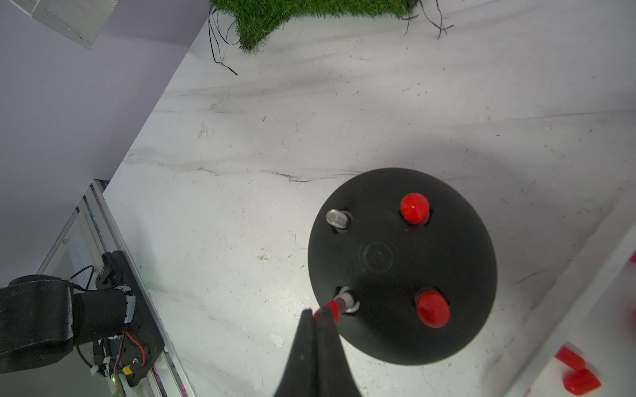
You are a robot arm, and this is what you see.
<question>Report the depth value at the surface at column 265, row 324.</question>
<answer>approximately 255 mm</answer>
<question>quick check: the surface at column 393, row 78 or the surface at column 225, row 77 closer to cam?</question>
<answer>the surface at column 393, row 78</answer>
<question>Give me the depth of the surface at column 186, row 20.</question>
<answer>approximately 470 mm</answer>
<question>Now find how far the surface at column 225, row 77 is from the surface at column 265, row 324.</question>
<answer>approximately 366 mm</answer>
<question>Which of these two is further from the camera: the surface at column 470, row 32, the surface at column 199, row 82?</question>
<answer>the surface at column 199, row 82</answer>
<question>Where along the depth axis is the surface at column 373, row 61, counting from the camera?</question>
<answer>approximately 271 mm</answer>
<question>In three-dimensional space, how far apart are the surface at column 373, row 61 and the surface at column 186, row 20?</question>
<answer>approximately 439 mm</answer>
